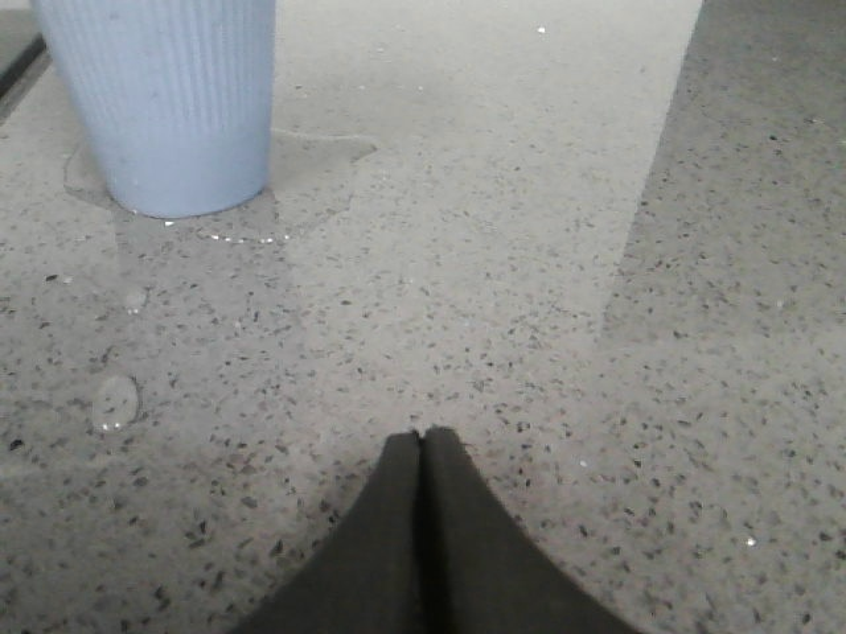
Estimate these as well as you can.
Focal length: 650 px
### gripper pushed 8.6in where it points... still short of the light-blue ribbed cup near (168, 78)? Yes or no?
no

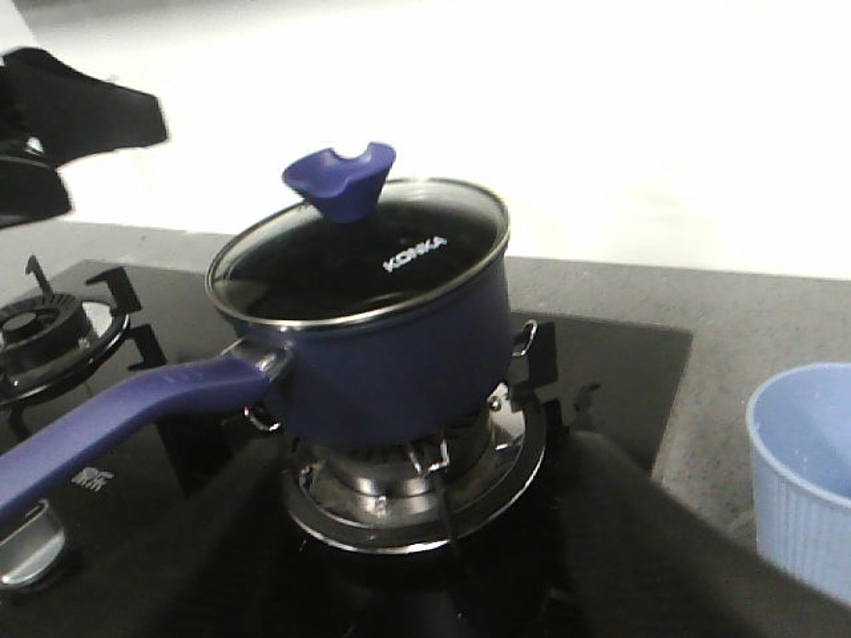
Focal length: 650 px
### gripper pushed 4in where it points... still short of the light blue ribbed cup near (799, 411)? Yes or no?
yes

